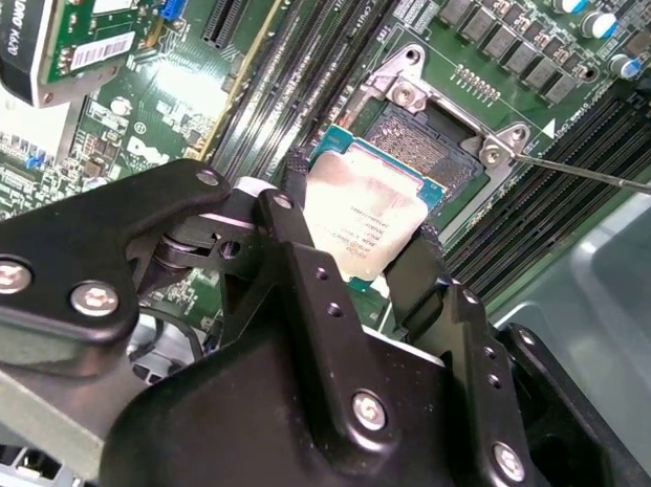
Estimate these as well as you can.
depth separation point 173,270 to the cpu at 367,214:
42 mm
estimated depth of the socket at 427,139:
175 mm
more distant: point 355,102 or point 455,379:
point 355,102
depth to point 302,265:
84 mm
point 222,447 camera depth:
54 mm
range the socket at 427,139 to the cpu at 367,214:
55 mm
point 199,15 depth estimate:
157 mm
